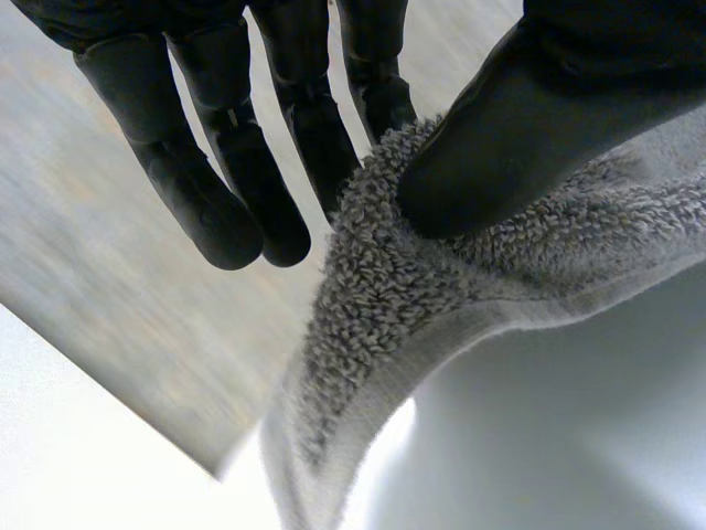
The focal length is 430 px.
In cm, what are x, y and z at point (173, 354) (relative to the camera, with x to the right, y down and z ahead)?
(-25.1, 12.0, 60.0)

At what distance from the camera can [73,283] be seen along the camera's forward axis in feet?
1.857

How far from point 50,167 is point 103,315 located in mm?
200

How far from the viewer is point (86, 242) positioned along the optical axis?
1.845 feet

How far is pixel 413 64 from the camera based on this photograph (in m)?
0.603

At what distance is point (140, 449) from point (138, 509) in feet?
0.290

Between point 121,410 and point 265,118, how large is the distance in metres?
0.436

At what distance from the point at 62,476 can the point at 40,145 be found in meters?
0.392

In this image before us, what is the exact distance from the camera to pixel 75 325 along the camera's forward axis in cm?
57.3

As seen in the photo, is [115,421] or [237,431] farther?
[237,431]

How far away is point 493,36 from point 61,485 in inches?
29.92

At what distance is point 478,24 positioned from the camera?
0.610 meters

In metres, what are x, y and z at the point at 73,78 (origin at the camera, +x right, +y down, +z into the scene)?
(-0.349, -0.236, 0.534)

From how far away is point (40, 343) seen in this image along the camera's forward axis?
0.549 m

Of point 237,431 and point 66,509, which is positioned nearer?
point 66,509

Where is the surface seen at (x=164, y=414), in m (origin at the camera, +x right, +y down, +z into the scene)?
(-0.267, 0.206, 0.608)

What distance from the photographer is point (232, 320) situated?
608 mm

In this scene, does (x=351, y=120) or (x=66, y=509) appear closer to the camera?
(x=66, y=509)

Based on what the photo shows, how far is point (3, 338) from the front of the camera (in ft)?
1.676

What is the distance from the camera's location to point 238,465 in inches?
23.41

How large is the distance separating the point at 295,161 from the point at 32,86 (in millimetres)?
331
